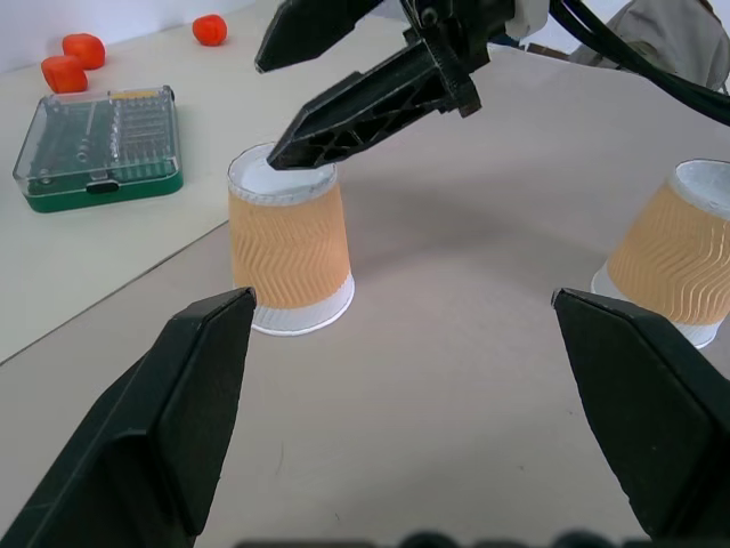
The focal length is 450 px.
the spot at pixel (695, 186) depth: 0.22 metres
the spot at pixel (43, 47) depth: 0.53 metres
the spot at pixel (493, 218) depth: 0.33 metres
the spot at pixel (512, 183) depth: 0.37 metres
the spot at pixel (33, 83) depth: 0.49 metres
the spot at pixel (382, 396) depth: 0.22 metres
